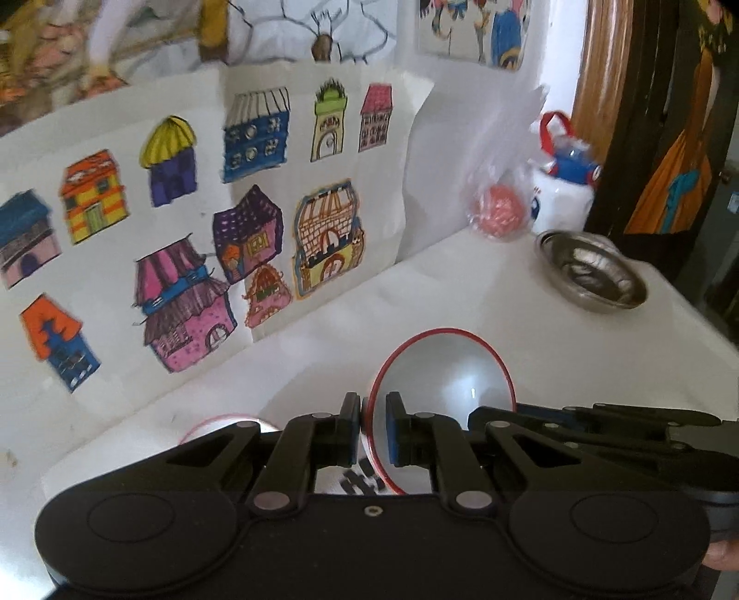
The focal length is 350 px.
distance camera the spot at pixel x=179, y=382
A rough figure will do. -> 26 cm
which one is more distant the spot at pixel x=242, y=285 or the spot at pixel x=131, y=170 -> the spot at pixel x=242, y=285
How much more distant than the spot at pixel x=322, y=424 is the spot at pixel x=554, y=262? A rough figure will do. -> 29 cm
